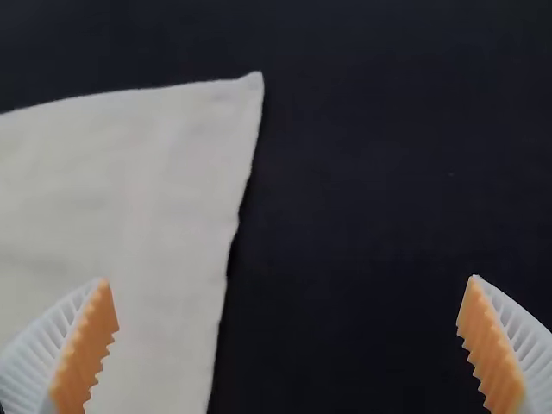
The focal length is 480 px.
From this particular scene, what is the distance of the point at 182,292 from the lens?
28.0cm

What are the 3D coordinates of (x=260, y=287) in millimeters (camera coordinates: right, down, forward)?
(-13, 41, 275)

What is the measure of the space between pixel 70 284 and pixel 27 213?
0.09 metres

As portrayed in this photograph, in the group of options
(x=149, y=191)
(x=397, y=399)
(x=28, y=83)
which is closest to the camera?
(x=397, y=399)

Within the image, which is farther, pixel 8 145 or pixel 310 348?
pixel 8 145

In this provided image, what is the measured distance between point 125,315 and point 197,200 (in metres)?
0.09

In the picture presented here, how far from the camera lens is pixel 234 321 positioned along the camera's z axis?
26.9 cm

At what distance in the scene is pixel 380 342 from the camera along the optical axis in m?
0.24

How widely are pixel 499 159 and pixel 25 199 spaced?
0.37 meters

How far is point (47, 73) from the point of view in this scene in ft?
1.46

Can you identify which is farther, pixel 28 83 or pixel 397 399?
pixel 28 83

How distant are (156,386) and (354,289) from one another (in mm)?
129

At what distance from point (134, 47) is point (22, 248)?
225mm

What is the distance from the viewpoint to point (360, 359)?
0.792 feet

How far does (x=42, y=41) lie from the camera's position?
1.610 feet

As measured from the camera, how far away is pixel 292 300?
26.6cm

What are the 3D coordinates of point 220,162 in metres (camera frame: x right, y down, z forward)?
(-0.042, -0.037, 0.322)

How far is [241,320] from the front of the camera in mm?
268

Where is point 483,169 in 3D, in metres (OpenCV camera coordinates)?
(0.128, -0.030, 0.277)

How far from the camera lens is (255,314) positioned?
268 mm

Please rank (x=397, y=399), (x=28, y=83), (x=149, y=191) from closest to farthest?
(x=397, y=399) < (x=149, y=191) < (x=28, y=83)

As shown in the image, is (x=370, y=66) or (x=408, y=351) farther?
(x=370, y=66)

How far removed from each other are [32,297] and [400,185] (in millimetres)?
268
